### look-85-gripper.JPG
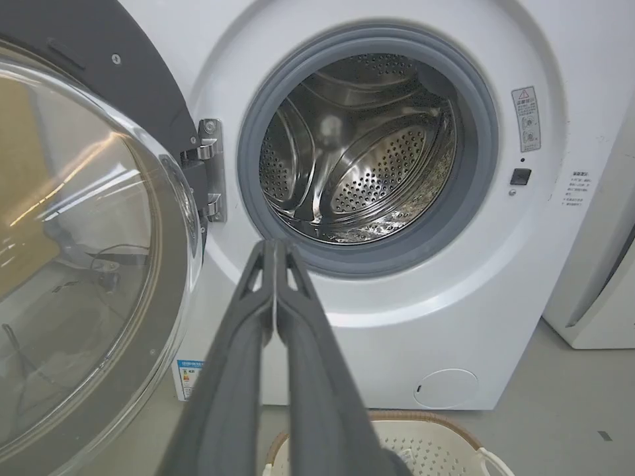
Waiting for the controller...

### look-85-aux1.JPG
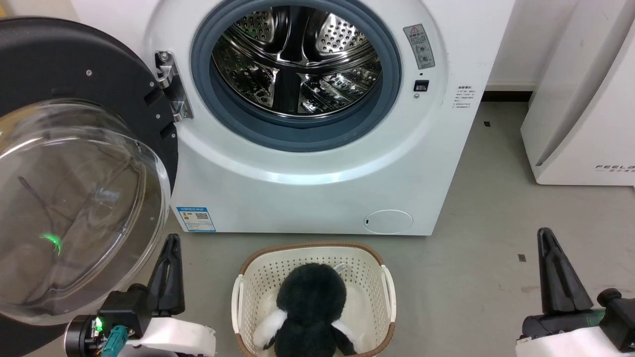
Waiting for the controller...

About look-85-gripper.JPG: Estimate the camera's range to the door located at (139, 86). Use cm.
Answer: About 26 centimeters.
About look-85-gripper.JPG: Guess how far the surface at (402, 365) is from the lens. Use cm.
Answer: About 57 centimeters.
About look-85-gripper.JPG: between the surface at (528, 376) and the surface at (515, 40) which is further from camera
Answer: The surface at (528, 376).
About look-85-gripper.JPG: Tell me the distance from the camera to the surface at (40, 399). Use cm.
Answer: About 24 centimeters.
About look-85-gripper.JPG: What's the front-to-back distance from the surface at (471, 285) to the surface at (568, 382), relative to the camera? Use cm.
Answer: About 25 centimeters.
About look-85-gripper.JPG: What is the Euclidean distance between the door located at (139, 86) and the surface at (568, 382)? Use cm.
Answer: About 97 centimeters.
